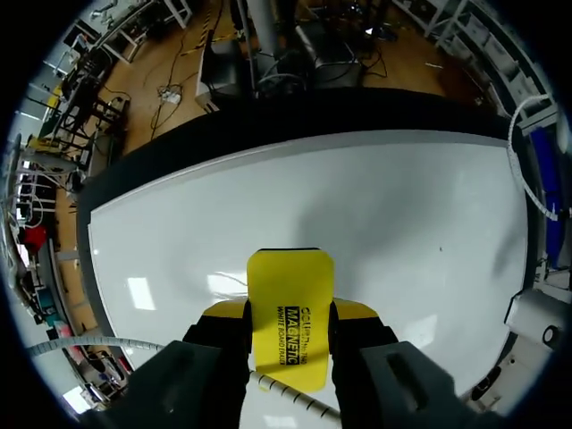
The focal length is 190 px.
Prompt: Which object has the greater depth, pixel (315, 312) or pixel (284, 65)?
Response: pixel (284, 65)

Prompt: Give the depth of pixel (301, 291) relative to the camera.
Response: about 3.7 inches

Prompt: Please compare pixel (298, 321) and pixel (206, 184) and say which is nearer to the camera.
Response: pixel (298, 321)

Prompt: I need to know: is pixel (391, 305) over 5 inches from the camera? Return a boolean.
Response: true

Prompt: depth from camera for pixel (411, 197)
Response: about 6.6 inches

